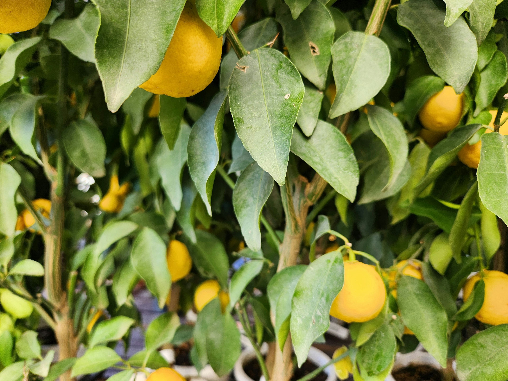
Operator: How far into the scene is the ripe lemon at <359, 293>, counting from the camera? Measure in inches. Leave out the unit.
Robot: 16.0
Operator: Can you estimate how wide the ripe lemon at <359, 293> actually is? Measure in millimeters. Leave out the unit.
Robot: 55
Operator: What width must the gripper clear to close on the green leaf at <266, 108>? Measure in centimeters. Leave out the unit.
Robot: 5.0
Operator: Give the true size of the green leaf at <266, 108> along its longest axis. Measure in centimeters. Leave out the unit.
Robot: 9.7
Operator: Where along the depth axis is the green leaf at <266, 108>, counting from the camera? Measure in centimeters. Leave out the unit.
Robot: 32.7
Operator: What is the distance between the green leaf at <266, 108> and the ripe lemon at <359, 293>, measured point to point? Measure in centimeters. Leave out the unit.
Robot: 19.1
